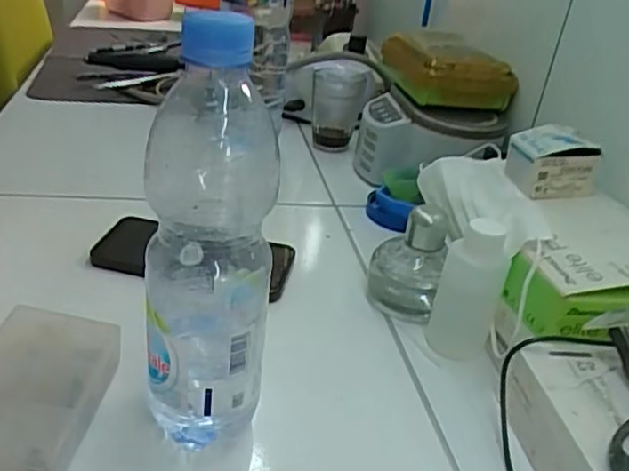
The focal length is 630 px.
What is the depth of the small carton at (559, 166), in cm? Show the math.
Opposite edges: (505, 160), (600, 160)
Actual size ≈ 8.0 cm
Apparent size = 600 - 505 = 95 px
Depth = focal length · actual size / apparent size = 630 · 8.0 / 95 = 53.1 cm
